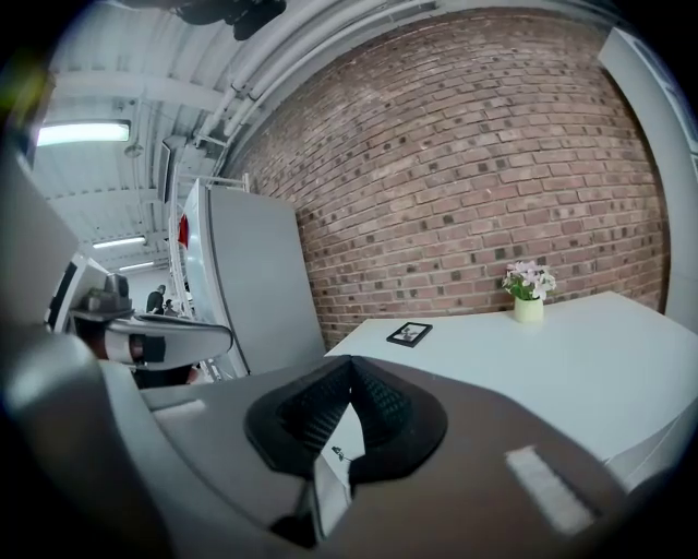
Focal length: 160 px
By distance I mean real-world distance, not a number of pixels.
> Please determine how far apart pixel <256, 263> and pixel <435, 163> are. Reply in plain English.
Measured point to point, pixel <256, 263> and pixel <435, 163> are 88.6 centimetres apart.
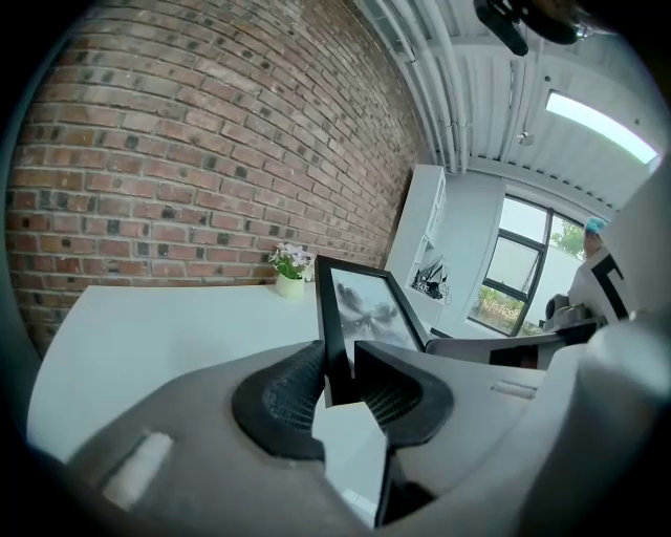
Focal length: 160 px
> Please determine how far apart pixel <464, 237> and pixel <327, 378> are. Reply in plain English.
Measured point to point, pixel <464, 237> and pixel <327, 378> are 256.5 centimetres apart.
